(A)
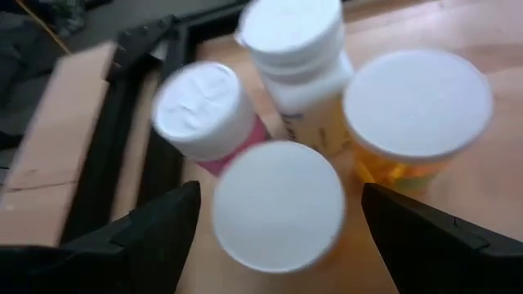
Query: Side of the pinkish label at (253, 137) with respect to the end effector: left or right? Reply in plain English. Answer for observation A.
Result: For the pinkish label at (253, 137), it's left.
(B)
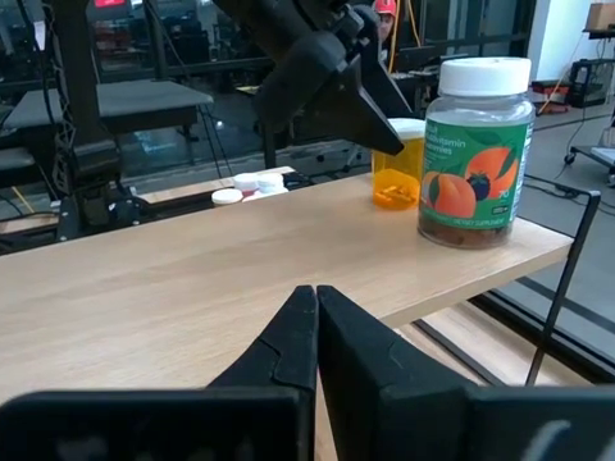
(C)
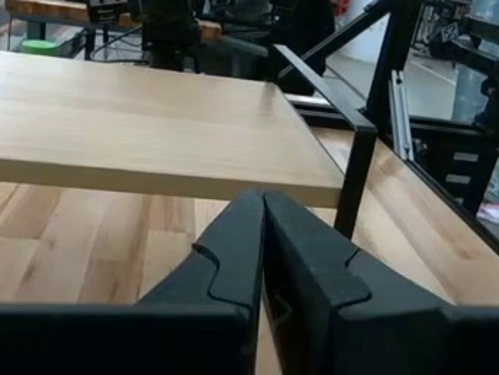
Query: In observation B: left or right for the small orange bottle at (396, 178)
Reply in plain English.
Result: Right for the small orange bottle at (396, 178).
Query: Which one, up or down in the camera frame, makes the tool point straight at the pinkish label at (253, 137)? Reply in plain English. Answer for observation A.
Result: Up, as the camera sees it.
